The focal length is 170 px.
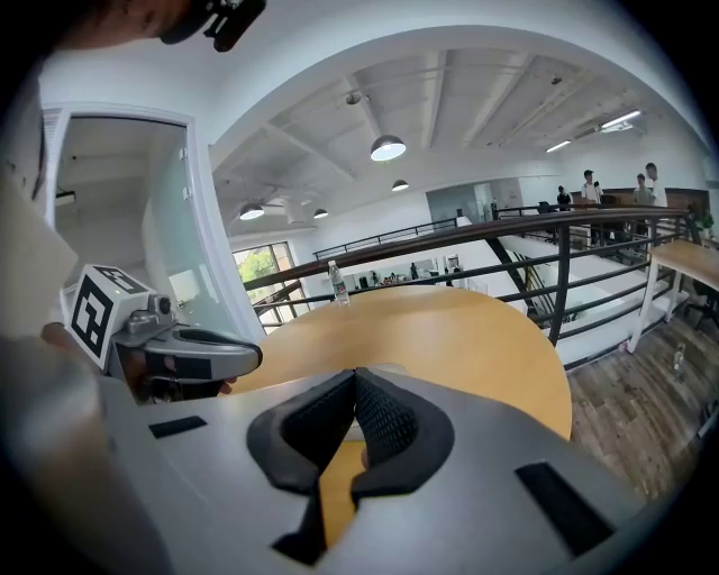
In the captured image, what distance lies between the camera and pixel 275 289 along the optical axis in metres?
5.483

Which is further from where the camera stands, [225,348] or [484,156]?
[484,156]

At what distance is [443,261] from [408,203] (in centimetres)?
235.5

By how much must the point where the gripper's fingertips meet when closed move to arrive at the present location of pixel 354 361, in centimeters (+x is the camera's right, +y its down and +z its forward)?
(-0.5, 16.2, 32.4)

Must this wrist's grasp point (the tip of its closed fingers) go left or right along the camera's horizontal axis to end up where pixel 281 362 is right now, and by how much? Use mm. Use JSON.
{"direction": "left", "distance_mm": 246}

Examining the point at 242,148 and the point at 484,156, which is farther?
the point at 484,156

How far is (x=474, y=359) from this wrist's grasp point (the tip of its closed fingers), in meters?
0.354

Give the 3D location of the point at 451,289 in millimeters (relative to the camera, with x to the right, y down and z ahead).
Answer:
(390, 35, 668)

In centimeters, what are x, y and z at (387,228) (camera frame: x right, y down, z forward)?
(99.9, -186.9, 585.1)

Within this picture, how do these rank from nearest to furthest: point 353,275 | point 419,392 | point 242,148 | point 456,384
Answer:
point 419,392 → point 456,384 → point 242,148 → point 353,275

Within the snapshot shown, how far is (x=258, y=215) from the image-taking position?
3.056 meters

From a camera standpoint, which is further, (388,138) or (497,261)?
(497,261)

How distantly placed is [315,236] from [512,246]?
6718 mm

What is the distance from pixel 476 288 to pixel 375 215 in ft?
13.104

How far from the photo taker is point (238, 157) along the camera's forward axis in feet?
8.150

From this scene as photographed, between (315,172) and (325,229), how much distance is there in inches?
89.80

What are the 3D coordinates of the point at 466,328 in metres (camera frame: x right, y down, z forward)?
(0.299, 0.132, 0.416)

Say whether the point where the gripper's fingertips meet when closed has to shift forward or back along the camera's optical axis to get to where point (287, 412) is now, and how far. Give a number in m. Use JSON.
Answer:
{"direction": "back", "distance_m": 0.052}

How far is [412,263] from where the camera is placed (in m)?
5.874

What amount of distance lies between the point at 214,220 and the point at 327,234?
18.401 ft

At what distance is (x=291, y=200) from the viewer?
3.807 m

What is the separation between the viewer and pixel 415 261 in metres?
5.618

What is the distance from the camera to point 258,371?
0.466 metres

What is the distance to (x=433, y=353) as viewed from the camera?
378 millimetres

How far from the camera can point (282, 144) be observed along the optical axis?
2742 millimetres

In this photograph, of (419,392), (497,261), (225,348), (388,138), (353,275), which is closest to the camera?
(419,392)

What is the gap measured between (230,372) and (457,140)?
22.335ft
